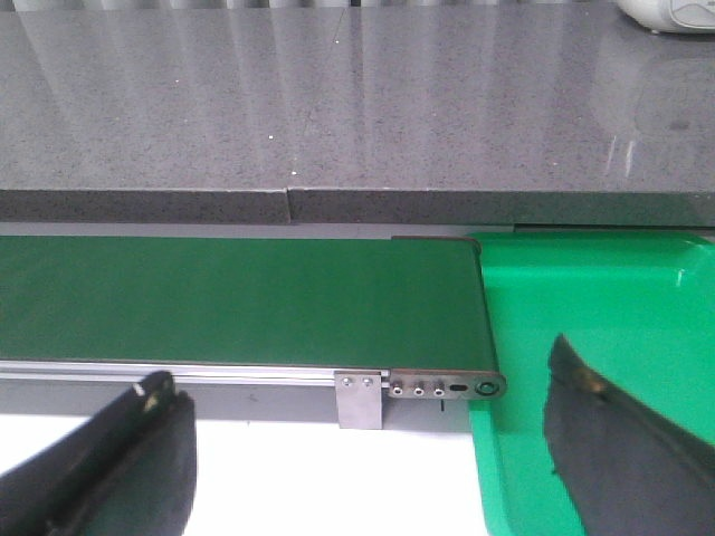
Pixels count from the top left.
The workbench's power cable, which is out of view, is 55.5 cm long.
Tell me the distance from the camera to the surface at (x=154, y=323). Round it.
Roughly 0.43 m.

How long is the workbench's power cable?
The workbench's power cable is 55.5 cm long.

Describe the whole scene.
A dark green panel with a metal rail along its front edge lies beside a bright green tray, on a white surface. Behind them are speckled grey stone-like slabs, with part of a white object at the top right corner. Two dark, out-of-focus gripper fingers reach in from the bottom.

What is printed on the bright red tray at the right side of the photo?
The tray at the right is bright green, not red, and no print can be seen on it.

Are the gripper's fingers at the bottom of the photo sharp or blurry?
Blurry

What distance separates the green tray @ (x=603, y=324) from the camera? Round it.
0.51 m or so.

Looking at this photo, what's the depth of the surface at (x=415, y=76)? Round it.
The camera is 0.74 m from the surface at (x=415, y=76).

